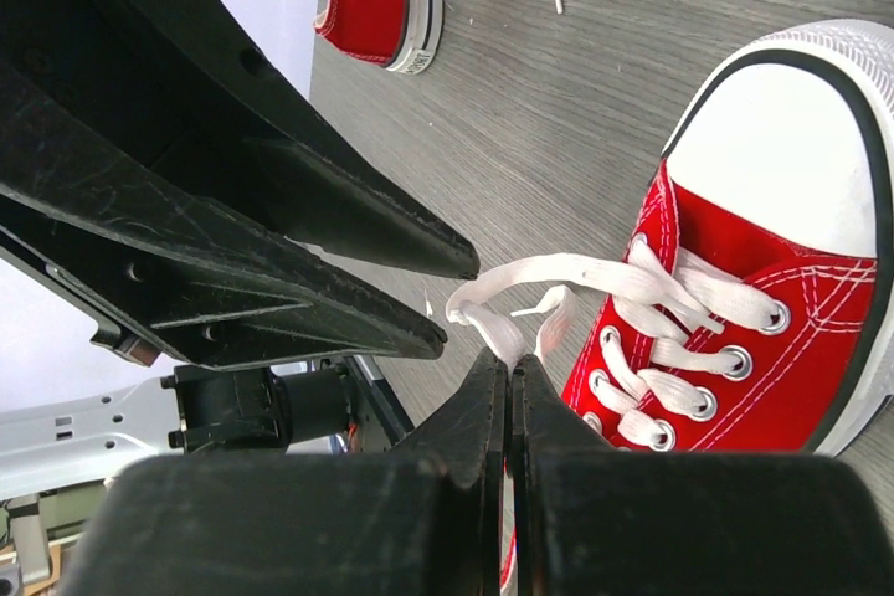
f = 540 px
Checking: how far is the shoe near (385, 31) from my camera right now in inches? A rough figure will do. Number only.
13
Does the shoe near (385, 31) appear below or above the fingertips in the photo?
above
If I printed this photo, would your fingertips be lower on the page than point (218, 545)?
no
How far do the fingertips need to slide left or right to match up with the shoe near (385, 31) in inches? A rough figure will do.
left: 3
